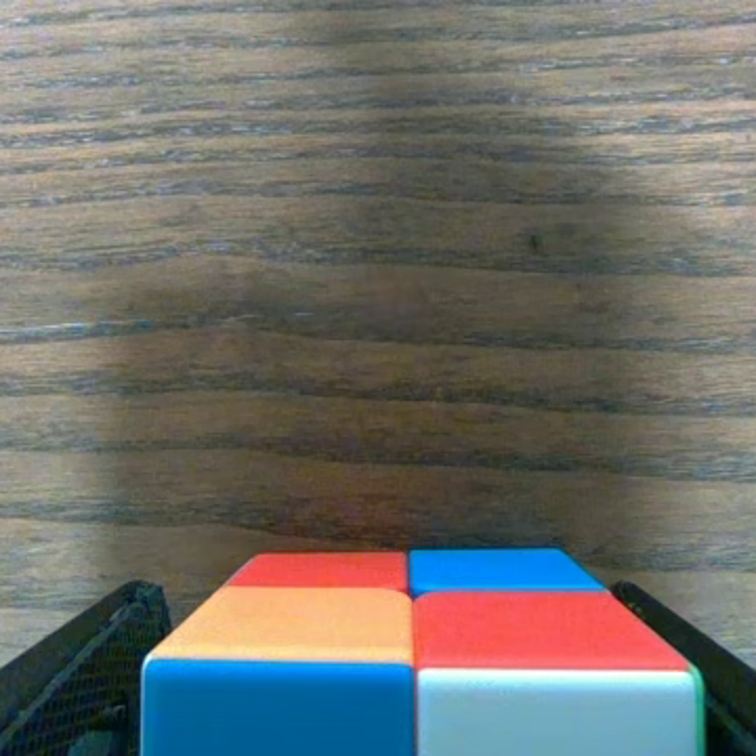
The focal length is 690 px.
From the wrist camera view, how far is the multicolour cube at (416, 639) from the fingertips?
About 1.2in straight-line.
